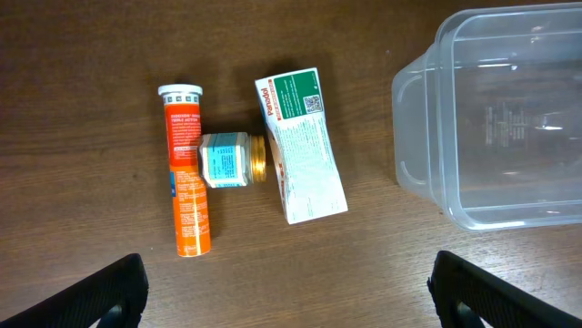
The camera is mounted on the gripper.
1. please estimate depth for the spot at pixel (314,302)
10.9 inches
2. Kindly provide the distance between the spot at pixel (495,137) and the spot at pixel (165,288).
13.4 inches
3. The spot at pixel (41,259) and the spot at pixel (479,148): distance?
16.3 inches
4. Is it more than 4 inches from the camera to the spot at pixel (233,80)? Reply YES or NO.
YES
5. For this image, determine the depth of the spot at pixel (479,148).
11.1 inches
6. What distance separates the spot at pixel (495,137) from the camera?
11.1 inches
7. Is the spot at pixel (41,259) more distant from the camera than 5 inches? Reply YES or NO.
YES
